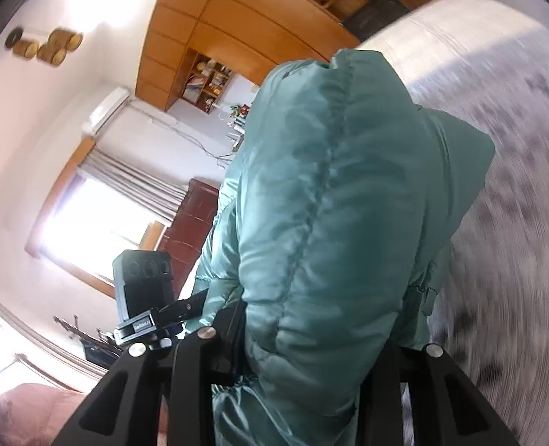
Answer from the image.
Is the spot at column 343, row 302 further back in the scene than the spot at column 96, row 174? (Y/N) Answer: N
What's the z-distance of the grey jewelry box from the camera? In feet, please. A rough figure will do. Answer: not in view
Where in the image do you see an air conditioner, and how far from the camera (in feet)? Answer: column 105, row 111, 8 feet
